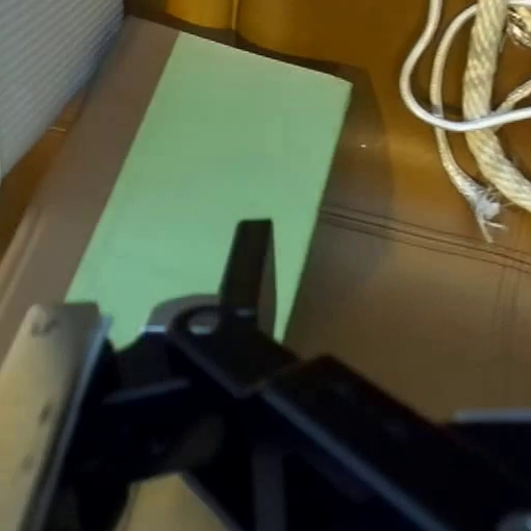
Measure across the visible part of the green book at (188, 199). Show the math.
Real span: about 10.9 cm
Edges: (116, 179), (310, 235)
Apparent span = sqrt((310 - 116)^2 + (235 - 179)^2) = 202 px
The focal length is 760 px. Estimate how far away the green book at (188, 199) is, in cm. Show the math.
Depth = focal length * real span / apparent span = 760 * 10.9 / 202 = 41.0 cm
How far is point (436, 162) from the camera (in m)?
0.509
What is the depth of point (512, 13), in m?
0.454
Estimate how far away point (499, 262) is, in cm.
51.3
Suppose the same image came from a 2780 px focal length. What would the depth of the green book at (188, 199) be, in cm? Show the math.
Depth = focal length * real span / apparent span = 2780 * 10.9 / 202 = 150.0 cm
